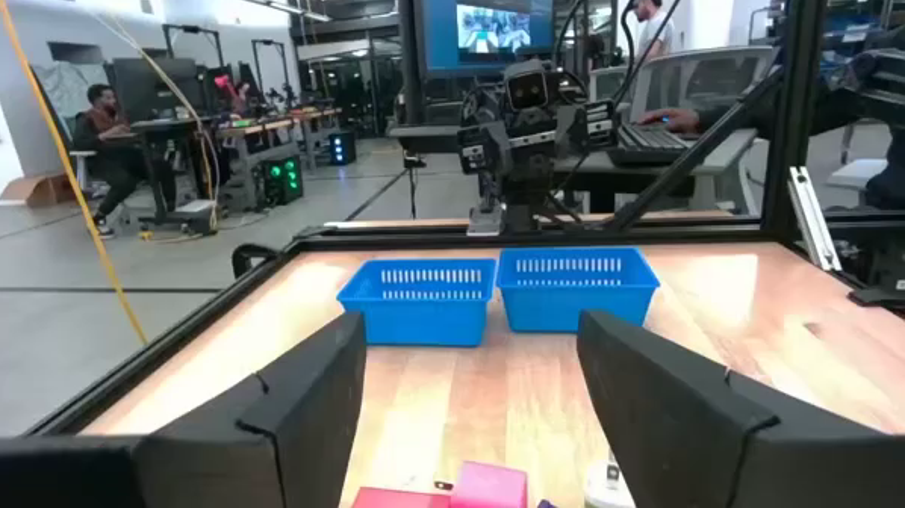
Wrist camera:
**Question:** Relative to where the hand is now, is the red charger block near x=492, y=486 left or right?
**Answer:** right

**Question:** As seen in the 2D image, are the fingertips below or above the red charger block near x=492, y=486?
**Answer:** above

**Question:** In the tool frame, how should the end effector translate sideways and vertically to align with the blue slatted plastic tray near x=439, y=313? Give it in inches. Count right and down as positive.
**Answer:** (0.1, 6.6)

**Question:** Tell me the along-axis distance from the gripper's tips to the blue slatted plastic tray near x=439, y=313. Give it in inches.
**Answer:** 12.4

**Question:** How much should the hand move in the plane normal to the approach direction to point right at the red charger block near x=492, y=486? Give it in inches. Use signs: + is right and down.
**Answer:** (1.1, 6.9)

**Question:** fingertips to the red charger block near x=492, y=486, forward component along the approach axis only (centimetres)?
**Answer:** 12.1

